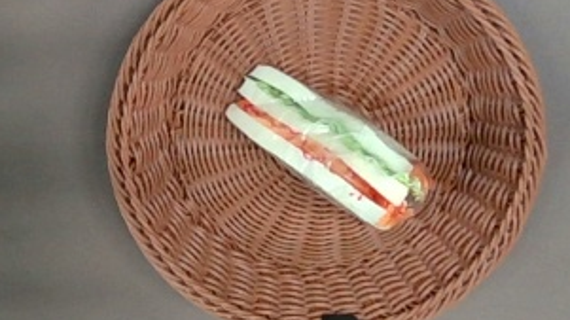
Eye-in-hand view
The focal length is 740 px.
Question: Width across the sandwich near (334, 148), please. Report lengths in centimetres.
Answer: Roughly 5.1 cm.

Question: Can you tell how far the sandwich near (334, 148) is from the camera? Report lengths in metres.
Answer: 0.454 m.

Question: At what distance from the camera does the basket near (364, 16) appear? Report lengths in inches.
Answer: Depth: 20.3 in.

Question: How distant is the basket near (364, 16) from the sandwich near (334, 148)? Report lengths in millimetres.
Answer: It comes to 112 mm.

